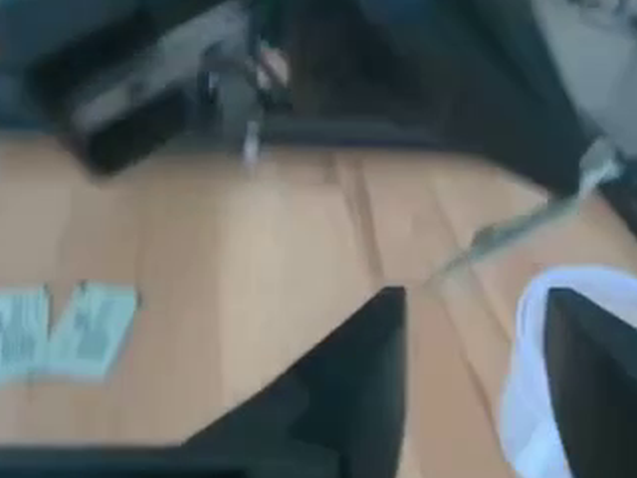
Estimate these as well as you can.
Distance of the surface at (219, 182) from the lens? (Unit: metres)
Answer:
0.498 metres
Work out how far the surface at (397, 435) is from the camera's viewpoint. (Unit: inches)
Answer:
3.4 inches
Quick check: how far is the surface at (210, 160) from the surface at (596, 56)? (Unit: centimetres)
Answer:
330.1 centimetres
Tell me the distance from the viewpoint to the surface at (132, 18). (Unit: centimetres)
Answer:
15.6 centimetres
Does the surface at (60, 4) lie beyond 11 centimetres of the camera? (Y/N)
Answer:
Y
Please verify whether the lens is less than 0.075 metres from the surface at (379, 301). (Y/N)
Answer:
N
